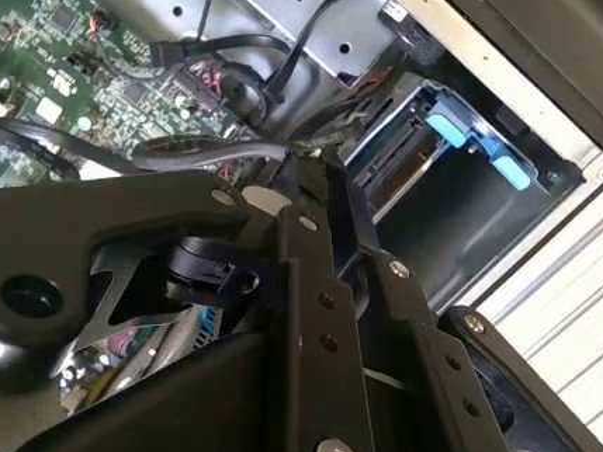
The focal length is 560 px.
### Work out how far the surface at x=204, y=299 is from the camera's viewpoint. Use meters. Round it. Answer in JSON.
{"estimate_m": 0.11}

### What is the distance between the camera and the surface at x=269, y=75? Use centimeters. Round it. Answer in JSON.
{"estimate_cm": 34}

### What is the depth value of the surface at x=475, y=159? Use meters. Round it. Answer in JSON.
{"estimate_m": 0.31}

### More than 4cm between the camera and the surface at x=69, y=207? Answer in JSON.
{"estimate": true}

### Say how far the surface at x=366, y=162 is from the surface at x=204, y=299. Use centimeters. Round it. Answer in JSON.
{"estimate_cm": 13}

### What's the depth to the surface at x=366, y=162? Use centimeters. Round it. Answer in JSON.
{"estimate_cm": 22}

